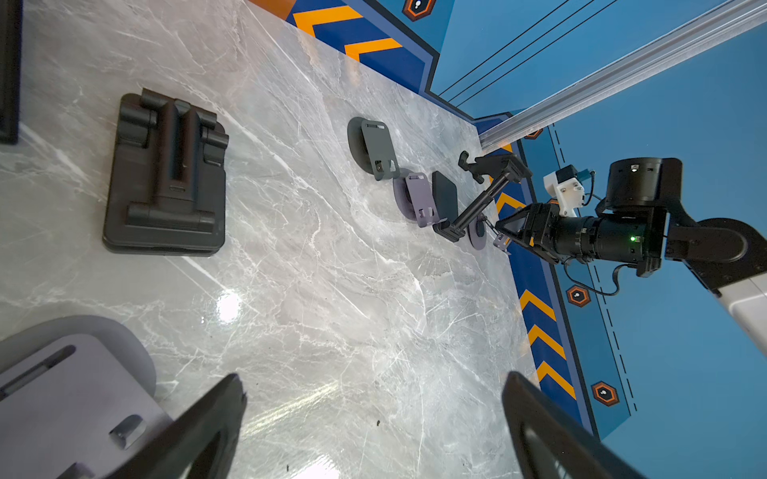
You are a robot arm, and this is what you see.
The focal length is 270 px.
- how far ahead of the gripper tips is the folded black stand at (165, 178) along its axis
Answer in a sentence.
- Counting only the direction the gripper points, the folded black stand at (165, 178) is ahead of the jaw tips by 4.7 inches.
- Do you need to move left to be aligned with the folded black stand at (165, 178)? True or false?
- True.
